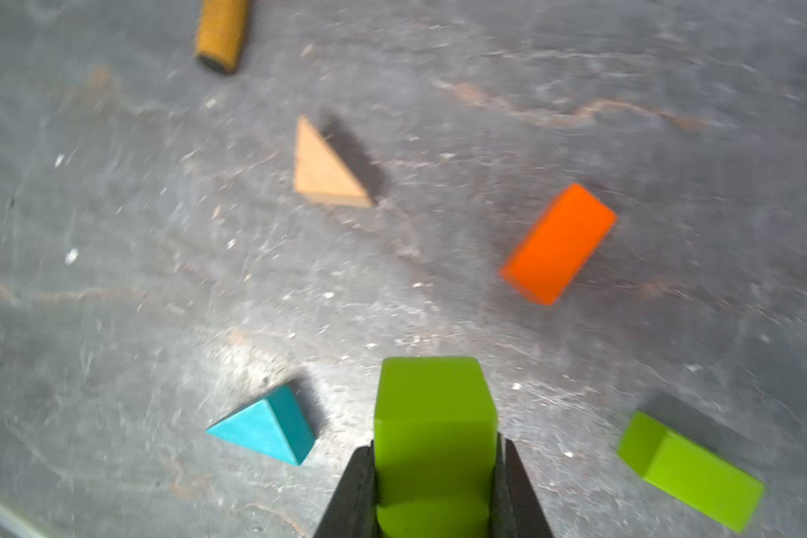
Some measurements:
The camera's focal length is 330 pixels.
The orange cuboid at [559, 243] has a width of 36 mm.
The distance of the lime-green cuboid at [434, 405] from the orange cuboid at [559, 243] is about 146 mm.
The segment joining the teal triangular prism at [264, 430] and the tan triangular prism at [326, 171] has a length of 142 mm.
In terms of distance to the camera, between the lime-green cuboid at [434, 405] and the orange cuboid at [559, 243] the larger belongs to the orange cuboid.
